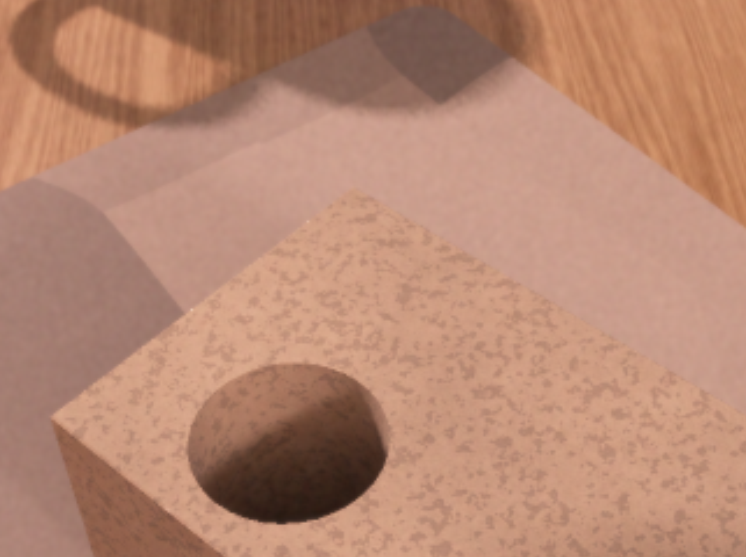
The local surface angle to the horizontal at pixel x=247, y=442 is 90°.
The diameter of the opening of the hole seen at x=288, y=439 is 40 mm.
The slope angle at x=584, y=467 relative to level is 0°.
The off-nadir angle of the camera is 44°.
